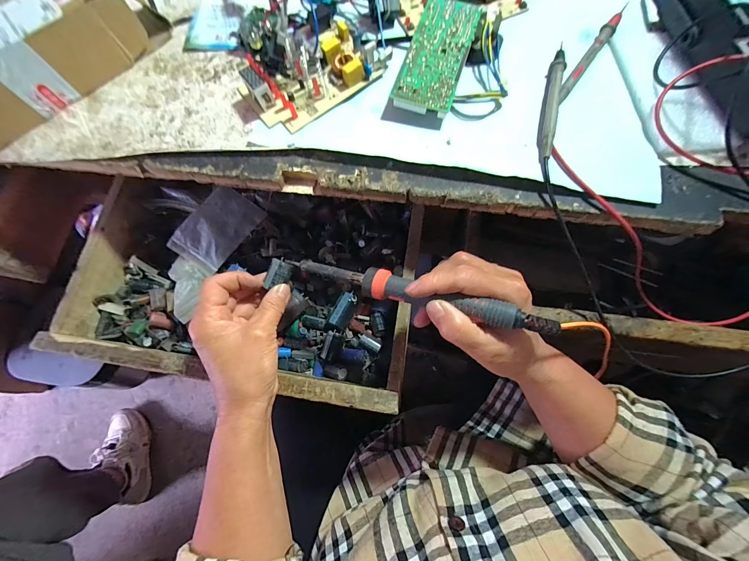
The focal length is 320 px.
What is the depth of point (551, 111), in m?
0.279
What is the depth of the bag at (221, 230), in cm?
39.4
